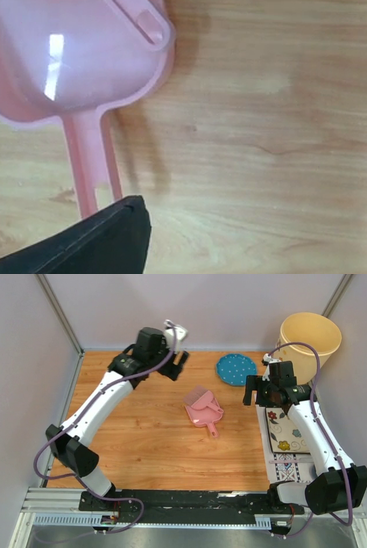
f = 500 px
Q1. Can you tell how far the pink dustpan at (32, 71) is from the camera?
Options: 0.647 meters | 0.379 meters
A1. 0.379 meters

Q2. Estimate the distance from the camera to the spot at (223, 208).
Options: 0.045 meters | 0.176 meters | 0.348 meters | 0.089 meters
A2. 0.348 meters

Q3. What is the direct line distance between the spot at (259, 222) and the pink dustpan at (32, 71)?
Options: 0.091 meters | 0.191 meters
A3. 0.191 meters

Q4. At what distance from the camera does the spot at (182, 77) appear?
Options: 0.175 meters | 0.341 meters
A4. 0.341 meters

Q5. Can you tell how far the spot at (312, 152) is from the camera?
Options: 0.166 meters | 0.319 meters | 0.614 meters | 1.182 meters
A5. 0.319 meters

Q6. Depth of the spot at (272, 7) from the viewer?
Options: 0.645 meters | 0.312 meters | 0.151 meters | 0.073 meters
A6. 0.312 meters

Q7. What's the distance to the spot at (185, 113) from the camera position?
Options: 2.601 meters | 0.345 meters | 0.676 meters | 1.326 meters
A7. 0.345 meters

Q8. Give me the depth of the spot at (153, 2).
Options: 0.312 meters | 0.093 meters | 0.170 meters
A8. 0.312 meters

